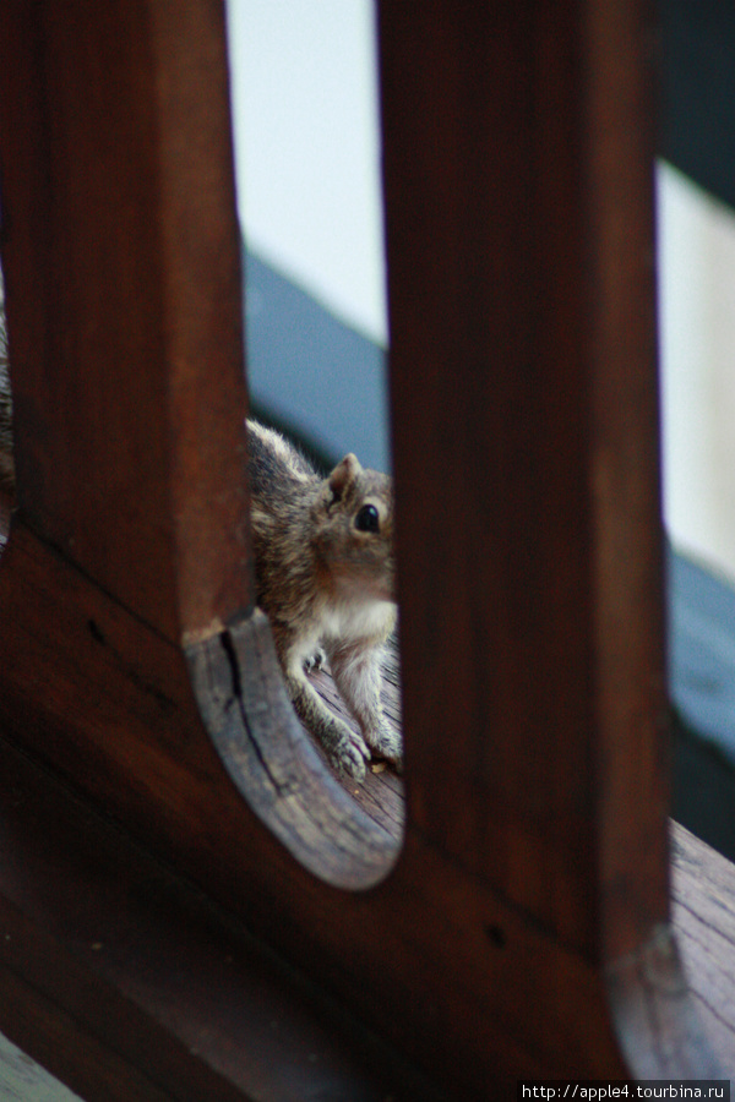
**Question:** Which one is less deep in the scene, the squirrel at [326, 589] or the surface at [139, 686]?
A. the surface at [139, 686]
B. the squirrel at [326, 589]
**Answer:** A

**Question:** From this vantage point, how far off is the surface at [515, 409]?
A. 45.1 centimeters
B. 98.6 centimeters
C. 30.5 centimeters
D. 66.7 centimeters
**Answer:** C

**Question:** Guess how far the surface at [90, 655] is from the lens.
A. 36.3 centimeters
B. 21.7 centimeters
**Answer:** A

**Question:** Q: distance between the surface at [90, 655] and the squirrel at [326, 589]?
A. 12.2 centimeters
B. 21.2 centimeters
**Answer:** B

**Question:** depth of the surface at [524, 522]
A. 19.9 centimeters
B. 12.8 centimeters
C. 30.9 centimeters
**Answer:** C

